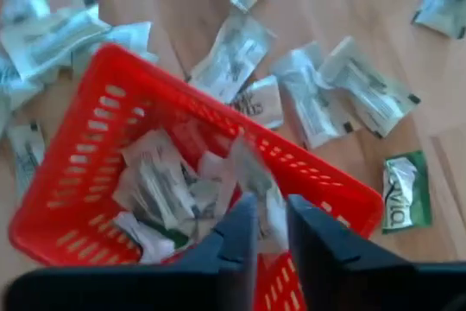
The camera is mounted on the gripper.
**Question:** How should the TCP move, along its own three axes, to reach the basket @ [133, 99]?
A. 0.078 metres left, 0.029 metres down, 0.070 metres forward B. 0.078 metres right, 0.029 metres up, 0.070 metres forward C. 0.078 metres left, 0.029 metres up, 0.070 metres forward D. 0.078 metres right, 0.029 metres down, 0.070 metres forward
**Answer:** C. 0.078 metres left, 0.029 metres up, 0.070 metres forward

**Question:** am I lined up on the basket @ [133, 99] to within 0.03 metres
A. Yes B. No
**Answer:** B. No

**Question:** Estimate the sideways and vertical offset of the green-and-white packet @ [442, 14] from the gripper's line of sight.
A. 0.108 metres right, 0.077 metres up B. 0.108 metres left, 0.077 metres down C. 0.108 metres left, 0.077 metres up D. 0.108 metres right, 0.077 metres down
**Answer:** A. 0.108 metres right, 0.077 metres up

